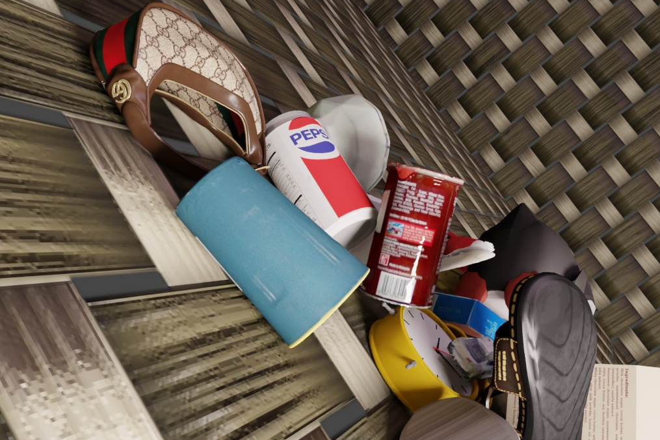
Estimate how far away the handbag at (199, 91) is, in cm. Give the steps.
Endpoints: (155, 2), (256, 167)
Physical size ~ 16.0 cm
Size in pixels = sqrt((256 - 155)**2 + (167 - 2)**2) = 193 px
Focal length ~ 600 px
Distance = focal length * physical size / size in pixels = 600 * 16.0 / 193 = 49.7 cm
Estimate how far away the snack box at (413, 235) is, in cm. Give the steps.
Endpoints: (427, 169), (391, 303)
Physical size ~ 12.7 cm
Size in pixels = sqrt((427 - 391)**2 + (303 - 169)**2) = 139 px
Distance = focal length * physical size / size in pixels = 600 * 12.7 / 139 = 54.8 cm
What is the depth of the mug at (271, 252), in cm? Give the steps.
Endpoints: (201, 178), (334, 311)
Physical size ~ 13.1 cm
Size in pixels = sqrt((334 - 201)**2 + (311 - 178)**2) = 188 px
Distance = focal length * physical size / size in pixels = 600 * 13.1 / 188 = 41.8 cm
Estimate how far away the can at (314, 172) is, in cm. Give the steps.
Endpoints: (272, 119), (355, 245)
Physical size ~ 14.6 cm
Size in pixels = sqrt((355 - 272)**2 + (245 - 119)**2) = 151 px
Distance = focal length * physical size / size in pixels = 600 * 14.6 / 151 = 58.0 cm
